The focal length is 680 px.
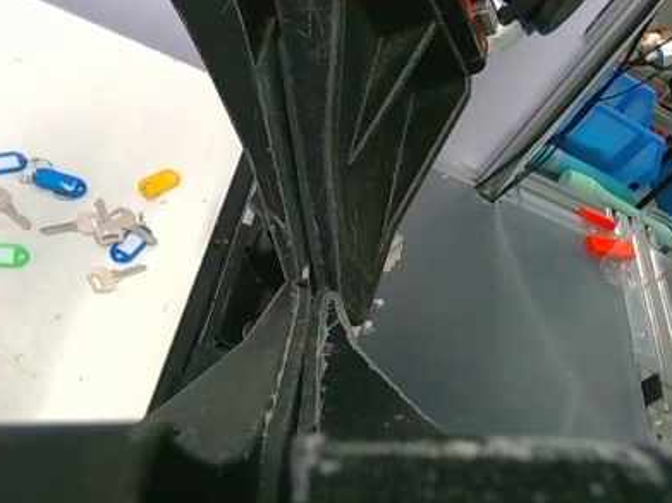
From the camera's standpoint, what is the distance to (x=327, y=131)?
148mm

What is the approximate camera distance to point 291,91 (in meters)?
0.149

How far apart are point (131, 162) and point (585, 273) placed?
581 mm

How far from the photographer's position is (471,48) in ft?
0.600

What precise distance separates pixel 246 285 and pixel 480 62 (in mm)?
469

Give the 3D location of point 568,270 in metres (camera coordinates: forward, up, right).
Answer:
(0.868, -0.024, 0.298)

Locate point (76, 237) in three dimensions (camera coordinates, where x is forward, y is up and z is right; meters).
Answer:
(0.600, 0.012, -0.231)

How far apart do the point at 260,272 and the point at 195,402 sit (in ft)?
1.827

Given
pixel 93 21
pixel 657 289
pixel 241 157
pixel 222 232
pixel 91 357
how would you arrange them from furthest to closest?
pixel 657 289 → pixel 93 21 → pixel 241 157 → pixel 222 232 → pixel 91 357

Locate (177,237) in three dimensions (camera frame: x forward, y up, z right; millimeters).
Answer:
(646, 13, -151)

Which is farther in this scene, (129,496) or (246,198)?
(246,198)

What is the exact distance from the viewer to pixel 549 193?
947 mm

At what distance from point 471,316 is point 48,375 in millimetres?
435

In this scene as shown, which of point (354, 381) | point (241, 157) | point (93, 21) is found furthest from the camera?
point (93, 21)

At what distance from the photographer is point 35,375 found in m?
0.516

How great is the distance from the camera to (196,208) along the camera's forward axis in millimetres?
674

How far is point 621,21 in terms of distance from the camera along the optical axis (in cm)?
69.4

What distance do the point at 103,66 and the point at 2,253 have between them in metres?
0.271

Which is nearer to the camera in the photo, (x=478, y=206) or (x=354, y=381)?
(x=354, y=381)

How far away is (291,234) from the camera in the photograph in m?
0.155

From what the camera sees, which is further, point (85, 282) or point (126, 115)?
point (126, 115)

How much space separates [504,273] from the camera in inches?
32.05

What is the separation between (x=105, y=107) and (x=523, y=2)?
0.442 metres
